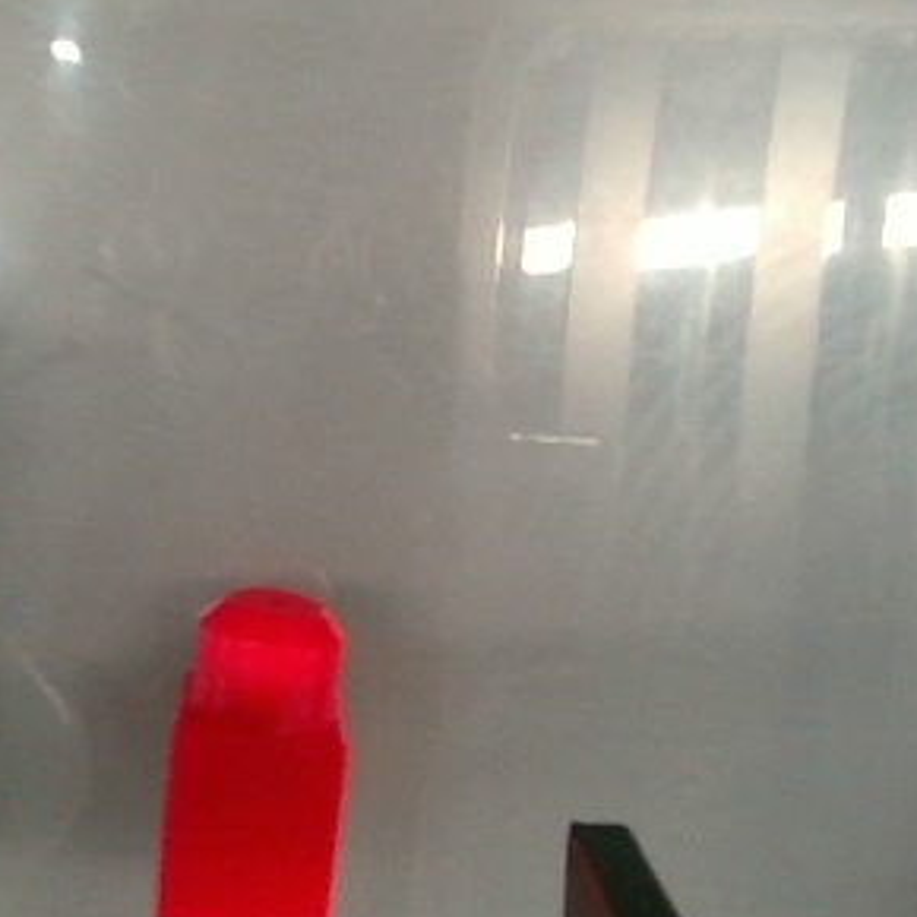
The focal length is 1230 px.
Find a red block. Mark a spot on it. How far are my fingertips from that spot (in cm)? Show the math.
Where the fingertips would meet: pixel (208, 897), depth ~ 16.4 cm
Red block: pixel (257, 750), depth ~ 21.0 cm
Forward = object depth - fingertip depth = 21.0 - 16.4 = 4.6 cm
Right of the fingertips ~ 0.6 cm
Down from the fingertips ~ -0.8 cm
Straight-line distance = sqrt(forward**2 + right**2 + down**2) = sqrt(4.6**2 + 0.6**2 + (-0.8)**2) = 4.7 cm
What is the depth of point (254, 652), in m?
0.21
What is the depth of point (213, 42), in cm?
22.9
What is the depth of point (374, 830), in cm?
25.1
